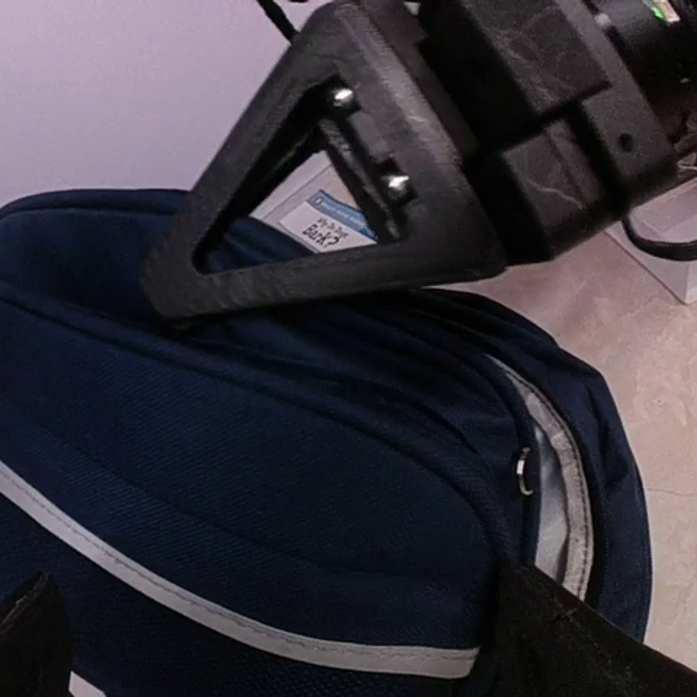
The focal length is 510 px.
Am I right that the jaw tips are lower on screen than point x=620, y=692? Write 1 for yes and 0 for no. 0
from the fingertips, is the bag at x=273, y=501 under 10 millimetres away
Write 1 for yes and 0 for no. 0
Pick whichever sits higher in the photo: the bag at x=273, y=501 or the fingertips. the bag at x=273, y=501
